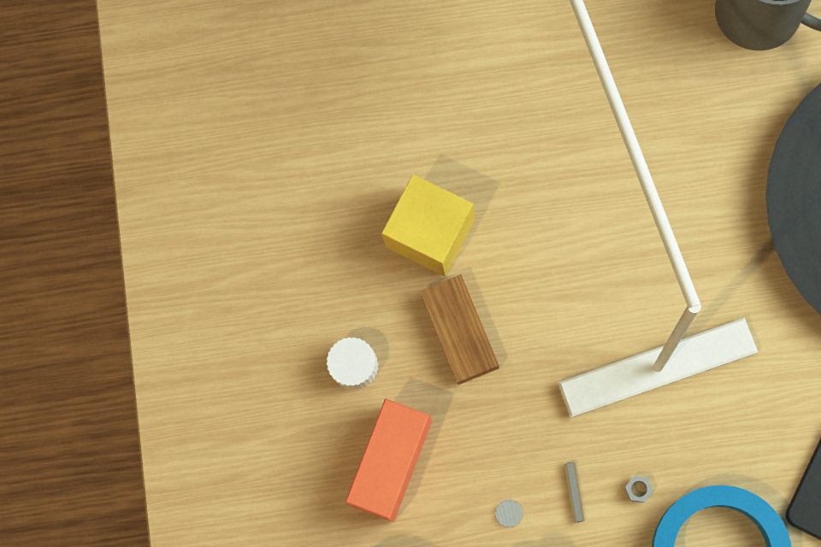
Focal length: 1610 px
Question: What's the depth of the nut located at [642, 481] in this frame in centimetres?
Answer: Around 128 cm

Question: What's the depth of the spot at [819, 291] in this frame in centimetres?
Answer: Around 129 cm

Question: What's the depth of the cap located at [352, 363] in this frame in centimetres?
Answer: Around 130 cm

Question: What's the depth of the spot at [799, 500] in this frame in centimetres?
Answer: Around 127 cm

Question: What's the depth of the block located at [389, 460] in this frame in centimetres?
Answer: Around 126 cm

Question: What's the depth of the spot at [463, 329] in this frame in centimetres?
Answer: Around 131 cm

